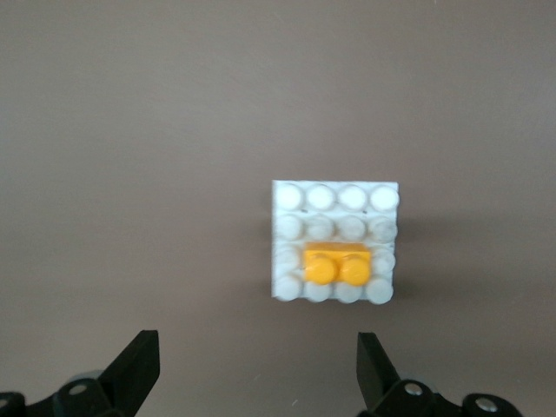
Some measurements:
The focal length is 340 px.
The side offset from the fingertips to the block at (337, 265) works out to 6 cm to the right.
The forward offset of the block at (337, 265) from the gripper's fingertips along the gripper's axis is 16 cm.
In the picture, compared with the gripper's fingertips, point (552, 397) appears lower.
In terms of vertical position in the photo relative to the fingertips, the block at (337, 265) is further up.
